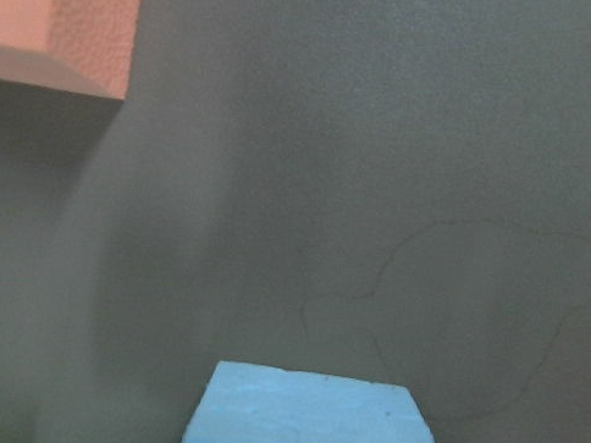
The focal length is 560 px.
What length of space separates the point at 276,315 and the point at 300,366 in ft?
0.062

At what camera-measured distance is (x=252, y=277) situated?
0.185m

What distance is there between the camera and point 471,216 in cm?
18.4

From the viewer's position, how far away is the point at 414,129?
0.599ft

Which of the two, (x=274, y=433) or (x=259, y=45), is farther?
(x=259, y=45)

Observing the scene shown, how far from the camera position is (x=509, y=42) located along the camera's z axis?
0.594 ft

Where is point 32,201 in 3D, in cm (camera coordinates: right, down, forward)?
(-8.6, -0.6, 18.3)

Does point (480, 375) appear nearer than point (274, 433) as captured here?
No

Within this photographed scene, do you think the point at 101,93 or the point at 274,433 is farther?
the point at 101,93

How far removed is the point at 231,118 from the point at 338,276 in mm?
62

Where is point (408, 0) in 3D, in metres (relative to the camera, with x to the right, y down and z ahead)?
(0.036, -0.070, 0.180)

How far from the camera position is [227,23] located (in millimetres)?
181

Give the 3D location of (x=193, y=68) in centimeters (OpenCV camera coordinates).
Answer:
(-3.3, -4.9, 18.1)

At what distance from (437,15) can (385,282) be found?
8.7 cm

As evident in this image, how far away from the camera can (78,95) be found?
18.1 centimetres

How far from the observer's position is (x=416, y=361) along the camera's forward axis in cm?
18.7

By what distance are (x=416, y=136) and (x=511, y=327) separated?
7.0 centimetres

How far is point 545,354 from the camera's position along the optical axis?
18.6cm

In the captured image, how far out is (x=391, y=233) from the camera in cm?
18.4

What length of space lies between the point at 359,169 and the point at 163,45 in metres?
0.075

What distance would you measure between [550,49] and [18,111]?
0.565 ft
